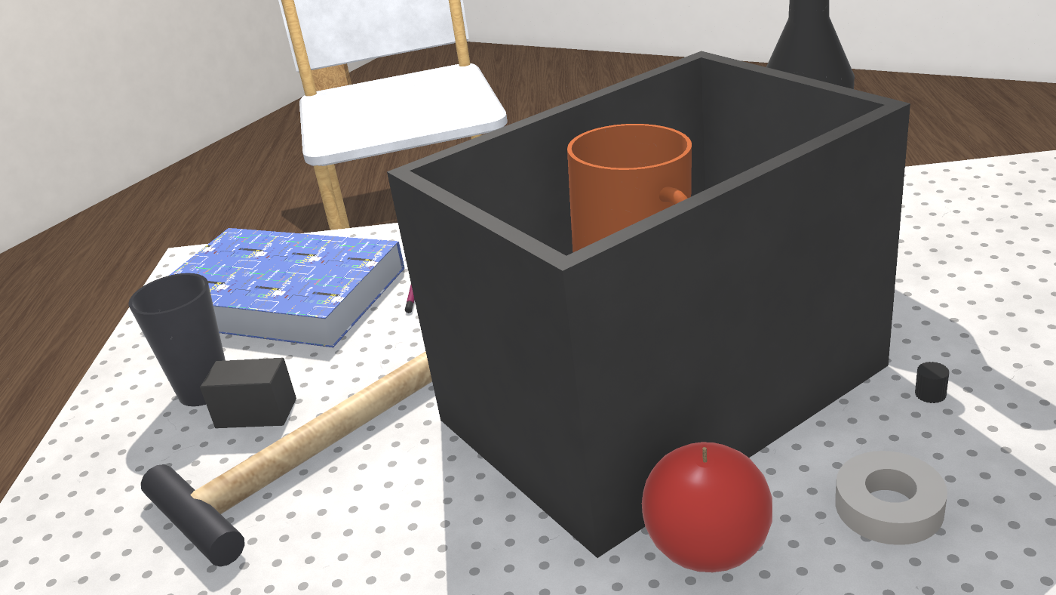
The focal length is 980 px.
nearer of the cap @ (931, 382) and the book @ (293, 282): the cap
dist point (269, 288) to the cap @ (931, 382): 59.7 centimeters
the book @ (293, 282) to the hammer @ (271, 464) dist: 25.7 centimeters
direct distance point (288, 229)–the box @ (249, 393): 208.0 centimeters
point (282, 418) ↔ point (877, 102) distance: 51.9 centimeters
